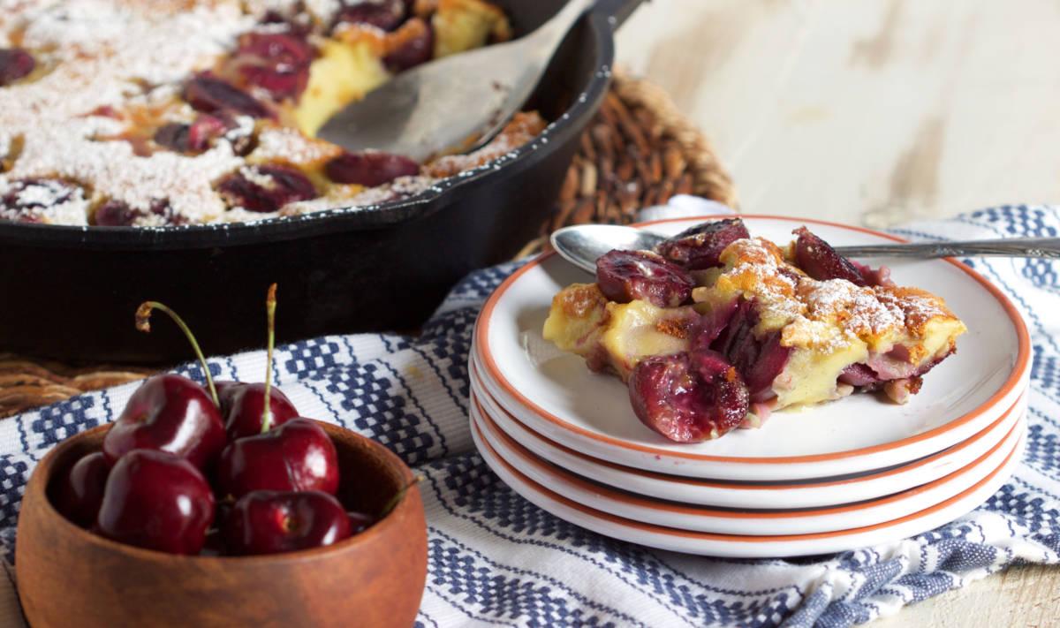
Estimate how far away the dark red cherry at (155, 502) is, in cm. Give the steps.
Endpoints: (104, 488), (213, 517)
Actual size ≈ 2.5 cm
Size in pixels = √((213 - 104)² + (517 - 488)²) = 113 px
Focal length ≈ 2670 px
Depth = focal length × actual size / size in pixels = 2670 × 2.5 / 113 = 59.1 cm
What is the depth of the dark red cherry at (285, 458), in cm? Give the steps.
Endpoints: (217, 465), (338, 461)
Actual size ≈ 2.7 cm
Size in pixels = √((338 - 217)² + (465 - 461)²) = 121 px
Depth = focal length × actual size / size in pixels = 2670 × 2.7 / 121 = 59.6 cm
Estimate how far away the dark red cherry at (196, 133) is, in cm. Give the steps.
Endpoints: (158, 145), (228, 125)
Actual size ≈ 2.4 cm
Size in pixels = √((228 - 158)² + (145 - 125)²) = 73 px
Depth = focal length × actual size / size in pixels = 2670 × 2.4 / 73 = 87.8 cm
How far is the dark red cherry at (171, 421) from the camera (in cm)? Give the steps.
Endpoints: (103, 442), (226, 441)
Actual size ≈ 2.8 cm
Size in pixels = √((226 - 103)² + (442 - 441)²) = 123 px
Depth = focal length × actual size / size in pixels = 2670 × 2.8 / 123 = 60.8 cm
